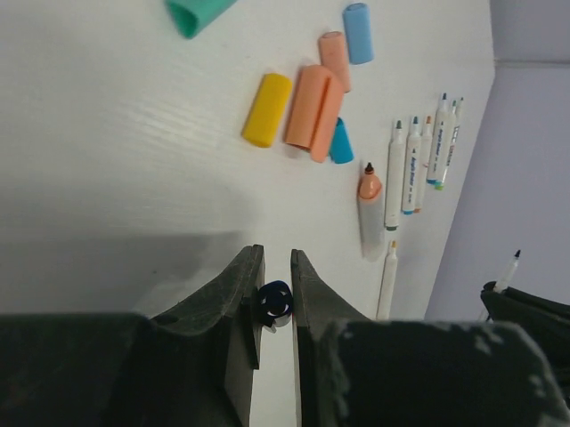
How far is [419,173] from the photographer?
1.254ft

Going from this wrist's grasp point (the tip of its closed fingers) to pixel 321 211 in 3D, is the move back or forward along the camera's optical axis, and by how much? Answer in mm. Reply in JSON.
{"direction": "forward", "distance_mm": 77}

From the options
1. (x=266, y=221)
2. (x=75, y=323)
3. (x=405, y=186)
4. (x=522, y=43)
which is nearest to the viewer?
(x=75, y=323)

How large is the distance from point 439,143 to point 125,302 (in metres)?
0.399

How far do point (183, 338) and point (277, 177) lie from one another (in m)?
0.138

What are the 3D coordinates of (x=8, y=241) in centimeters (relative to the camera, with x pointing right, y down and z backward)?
(-7.1, 0.6, -8.7)

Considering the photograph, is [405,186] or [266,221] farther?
[405,186]

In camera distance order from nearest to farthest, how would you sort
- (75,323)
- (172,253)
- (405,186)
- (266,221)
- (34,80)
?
1. (75,323)
2. (34,80)
3. (172,253)
4. (266,221)
5. (405,186)

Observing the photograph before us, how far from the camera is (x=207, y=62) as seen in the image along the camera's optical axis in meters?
0.124

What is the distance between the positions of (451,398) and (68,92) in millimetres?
105

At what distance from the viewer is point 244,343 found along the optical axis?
89 mm

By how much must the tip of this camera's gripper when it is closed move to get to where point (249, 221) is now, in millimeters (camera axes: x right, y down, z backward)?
(-14, -14, -18)

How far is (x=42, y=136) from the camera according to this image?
0.088 metres

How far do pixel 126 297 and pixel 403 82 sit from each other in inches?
10.51

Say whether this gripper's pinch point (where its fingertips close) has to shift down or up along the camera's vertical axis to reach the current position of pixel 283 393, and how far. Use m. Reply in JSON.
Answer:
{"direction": "down", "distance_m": 0.113}

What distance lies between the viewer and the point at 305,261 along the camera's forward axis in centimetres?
12.4

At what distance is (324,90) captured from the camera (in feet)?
0.539

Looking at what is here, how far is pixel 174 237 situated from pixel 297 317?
7.1cm

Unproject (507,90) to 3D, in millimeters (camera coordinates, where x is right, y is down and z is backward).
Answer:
(472, -274, -745)

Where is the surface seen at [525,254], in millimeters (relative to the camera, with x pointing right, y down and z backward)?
(487, 79, -711)

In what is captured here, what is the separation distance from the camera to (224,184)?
0.147 m

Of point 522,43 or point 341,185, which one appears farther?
point 522,43

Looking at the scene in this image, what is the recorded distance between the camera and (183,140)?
124mm

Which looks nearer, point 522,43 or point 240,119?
point 240,119

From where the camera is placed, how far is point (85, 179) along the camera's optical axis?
9.9 cm

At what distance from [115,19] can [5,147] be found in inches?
1.75

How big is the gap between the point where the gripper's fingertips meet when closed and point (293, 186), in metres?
0.053
